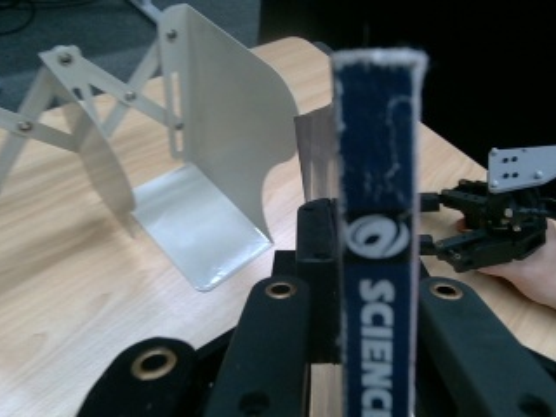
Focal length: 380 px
<question>Check whether the spot at pixel (436, 225) lies at a greater depth than the spot at pixel (103, 325). Return a boolean.</question>
<answer>True</answer>
<question>What's the as-the-crow-flies distance from the spot at pixel (40, 94) to the spot at pixel (497, 219) in cm?</question>
<answer>Roughly 38.4 cm</answer>
<question>Give me the depth of the spot at pixel (40, 94). Use cm.</question>
<answer>Roughly 27.4 cm</answer>
<question>What's the z-distance of the spot at pixel (464, 223) from the camera in cm?</question>
<answer>Roughly 40.3 cm</answer>
<question>Judge whether the spot at pixel (497, 219) lies more than 50 cm away from the camera. Return a boolean.</question>
<answer>False</answer>
<question>Answer this for the image: the spot at pixel (129, 33) closer to the camera than the spot at pixel (285, 164)? Return a boolean.</question>
<answer>False</answer>
